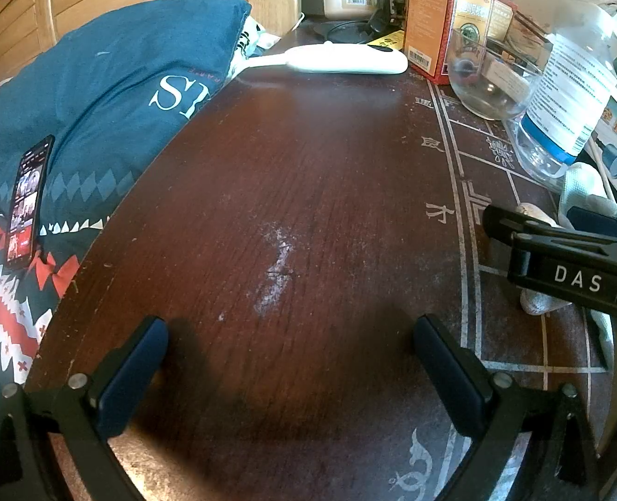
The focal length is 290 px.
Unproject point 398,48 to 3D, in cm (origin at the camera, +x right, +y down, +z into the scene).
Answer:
(11.9, -25.2, 28.2)

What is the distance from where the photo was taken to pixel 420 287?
12.5 centimetres

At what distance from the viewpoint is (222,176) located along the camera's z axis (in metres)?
0.158

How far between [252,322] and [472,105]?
284mm

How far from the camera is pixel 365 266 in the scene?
130 mm

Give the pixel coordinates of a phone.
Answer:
(29, 202)

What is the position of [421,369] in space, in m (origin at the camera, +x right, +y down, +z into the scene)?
(0.047, 0.049, 0.104)

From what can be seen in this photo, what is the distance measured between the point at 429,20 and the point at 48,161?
42.7cm

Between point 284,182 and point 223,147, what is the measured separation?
5.4cm

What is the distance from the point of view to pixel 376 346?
109mm

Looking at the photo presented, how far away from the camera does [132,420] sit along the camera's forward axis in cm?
8.2

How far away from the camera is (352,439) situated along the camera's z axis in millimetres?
88

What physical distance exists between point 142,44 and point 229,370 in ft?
0.970

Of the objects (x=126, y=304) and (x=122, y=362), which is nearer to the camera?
(x=122, y=362)

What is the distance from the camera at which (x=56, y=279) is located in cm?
15.4

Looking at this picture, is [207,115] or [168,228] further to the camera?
[207,115]

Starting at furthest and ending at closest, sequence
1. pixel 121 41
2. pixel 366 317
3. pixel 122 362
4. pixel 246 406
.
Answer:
pixel 121 41, pixel 366 317, pixel 246 406, pixel 122 362

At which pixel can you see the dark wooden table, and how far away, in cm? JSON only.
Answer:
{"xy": [291, 206], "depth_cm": 14.8}

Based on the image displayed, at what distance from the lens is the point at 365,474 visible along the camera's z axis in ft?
0.261
